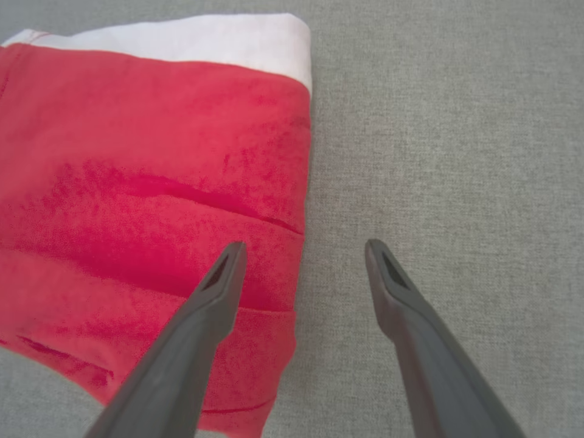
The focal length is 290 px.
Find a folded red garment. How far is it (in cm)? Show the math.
Location: (120, 182)
Edges: (91, 395), (136, 51)
Size in the image = sqrt((136 - 91)^2 + (395 - 51)^2) = 347 px
True size ≈ 16.0 cm
Distance from the camera = focal length * true size / size in the image = 290 * 16.0 / 347 = 13.4 cm
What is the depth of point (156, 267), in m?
0.122
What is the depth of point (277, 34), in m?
0.130
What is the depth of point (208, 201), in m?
0.125
